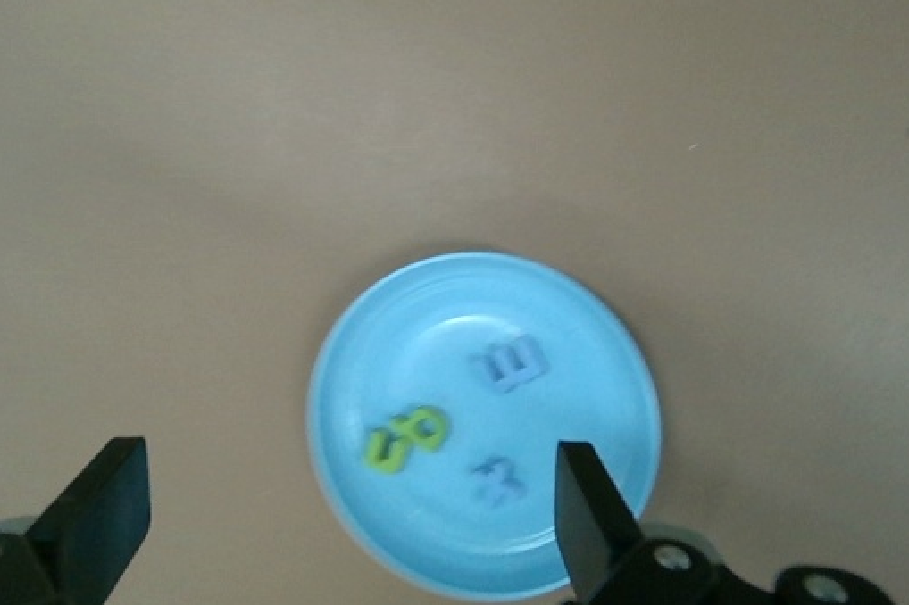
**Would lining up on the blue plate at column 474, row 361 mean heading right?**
yes

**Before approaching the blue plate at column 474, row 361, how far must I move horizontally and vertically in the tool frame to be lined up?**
0.057 meters right; 0.046 meters down

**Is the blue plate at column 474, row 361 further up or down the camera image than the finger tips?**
up

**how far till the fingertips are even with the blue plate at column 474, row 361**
around 0.248 meters

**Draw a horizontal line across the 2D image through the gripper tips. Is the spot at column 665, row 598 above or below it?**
below

